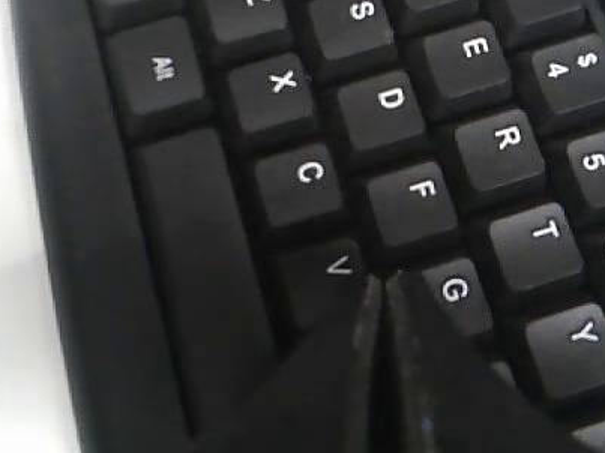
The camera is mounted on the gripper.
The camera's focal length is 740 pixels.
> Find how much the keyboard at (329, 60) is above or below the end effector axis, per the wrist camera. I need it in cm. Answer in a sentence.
On the wrist cam picture, the keyboard at (329, 60) is away from where the fingers aim, vertically, by 4.1 cm up.
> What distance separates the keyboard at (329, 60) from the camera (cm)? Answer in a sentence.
From where the picture was taken, the keyboard at (329, 60) is about 14.5 cm away.
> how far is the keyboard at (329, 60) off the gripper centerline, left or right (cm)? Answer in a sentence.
Lining my fingers up with the keyboard at (329, 60) takes a sideways move of 1.0 cm left.
